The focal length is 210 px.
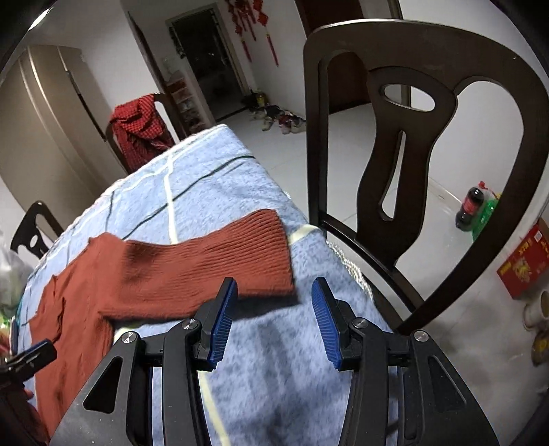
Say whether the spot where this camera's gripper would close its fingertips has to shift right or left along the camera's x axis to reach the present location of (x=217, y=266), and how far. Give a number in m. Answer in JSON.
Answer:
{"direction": "left", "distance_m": 0.047}

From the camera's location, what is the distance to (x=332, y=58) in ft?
0.813

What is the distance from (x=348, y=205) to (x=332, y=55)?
993 mm

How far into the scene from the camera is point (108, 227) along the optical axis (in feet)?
0.979

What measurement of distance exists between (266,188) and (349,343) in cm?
17.4

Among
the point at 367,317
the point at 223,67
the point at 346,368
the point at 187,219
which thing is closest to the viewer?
the point at 346,368

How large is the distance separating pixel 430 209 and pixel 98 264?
138.5cm

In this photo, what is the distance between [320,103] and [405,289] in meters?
0.352

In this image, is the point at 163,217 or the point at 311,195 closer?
the point at 163,217

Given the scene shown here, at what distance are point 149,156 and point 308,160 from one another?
3.013ft

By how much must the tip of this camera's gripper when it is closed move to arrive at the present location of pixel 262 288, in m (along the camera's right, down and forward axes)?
(-0.008, 0.002, 0.009)

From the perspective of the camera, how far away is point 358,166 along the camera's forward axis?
134.6cm

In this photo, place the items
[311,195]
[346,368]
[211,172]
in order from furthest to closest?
[311,195] → [211,172] → [346,368]

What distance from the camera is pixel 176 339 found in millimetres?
67

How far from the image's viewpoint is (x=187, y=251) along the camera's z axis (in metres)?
0.194

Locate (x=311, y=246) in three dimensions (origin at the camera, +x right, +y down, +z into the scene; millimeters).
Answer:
(28, 12, 154)

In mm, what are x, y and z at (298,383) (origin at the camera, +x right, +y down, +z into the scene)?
(15, 88, 98)

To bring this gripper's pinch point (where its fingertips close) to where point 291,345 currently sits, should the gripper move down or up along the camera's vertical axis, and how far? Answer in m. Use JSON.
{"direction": "down", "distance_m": 0.034}

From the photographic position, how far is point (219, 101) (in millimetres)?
2894

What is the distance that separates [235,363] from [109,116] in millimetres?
1798

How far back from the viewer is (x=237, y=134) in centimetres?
220.5

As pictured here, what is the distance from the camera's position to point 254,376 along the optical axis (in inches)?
4.36

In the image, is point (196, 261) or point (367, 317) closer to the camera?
point (367, 317)

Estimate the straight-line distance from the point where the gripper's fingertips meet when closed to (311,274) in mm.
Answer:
28

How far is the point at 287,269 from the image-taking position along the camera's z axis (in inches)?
5.71

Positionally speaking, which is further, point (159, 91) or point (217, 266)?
point (159, 91)

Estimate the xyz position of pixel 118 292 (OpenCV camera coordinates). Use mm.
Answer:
(-159, 63, 168)
